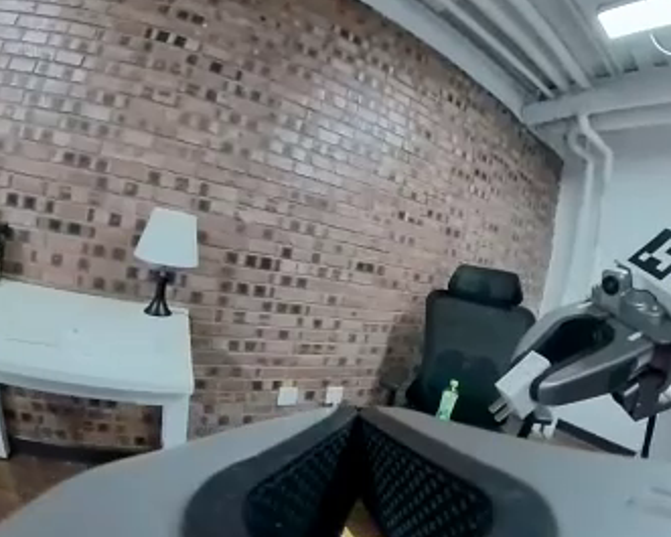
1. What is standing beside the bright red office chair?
The office chair is black, not red.
2. please estimate depth for the small lamp located at column 165, row 244
Reply in plain English.
Looks like 34.7 inches.
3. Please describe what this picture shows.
The picture shows a room with a patterned brown wall, a lamp on a white table, a black chair, a green bottle, and a robotic gripper holding a white object at the right, with the jaws of another gripper in the foreground.
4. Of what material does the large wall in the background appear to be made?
The wall appears to be made of brick.
